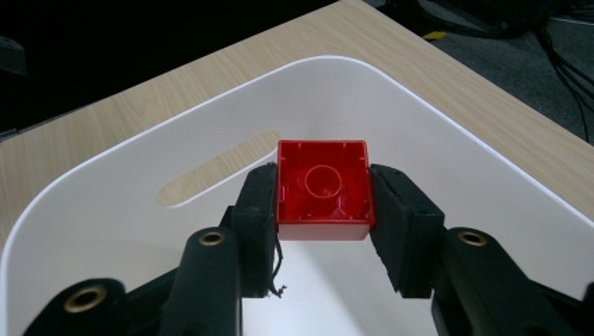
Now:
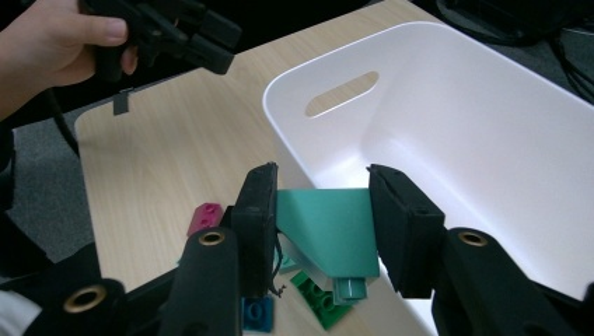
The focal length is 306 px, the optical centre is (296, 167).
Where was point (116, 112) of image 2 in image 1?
out of view
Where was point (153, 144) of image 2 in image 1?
[14, 214]
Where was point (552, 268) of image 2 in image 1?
out of view
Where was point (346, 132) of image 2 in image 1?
hidden
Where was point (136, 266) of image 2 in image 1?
out of view
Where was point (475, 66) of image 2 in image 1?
[411, 127]
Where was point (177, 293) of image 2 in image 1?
on the gripper
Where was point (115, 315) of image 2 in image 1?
on the gripper
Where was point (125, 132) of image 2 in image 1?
out of view
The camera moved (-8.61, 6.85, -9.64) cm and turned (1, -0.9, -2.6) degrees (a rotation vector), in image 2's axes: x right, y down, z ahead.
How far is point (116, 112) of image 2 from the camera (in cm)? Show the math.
In image 1: out of view, so can't triangulate
Depth ≈ 43.2 cm
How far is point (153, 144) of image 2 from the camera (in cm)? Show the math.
In image 1: (14, 214)
Lens distortion: small
With the camera's turn undone = (14, 214) rotated by (-1, 0.9, 2.6) degrees = (20, 206)
Shift in x = 20 − 153 = -133 px
Pixels from centre = 20 − 296 = -276 px
Depth = (focal length × move right − pixels from centre × move ahead) / shift = (306 × (-8.61) − (-276) × (-9.64)) / (-133) = (-2634.66 − 2660.64) / (-133) = -5295.3 / (-133) = 39.8 cm
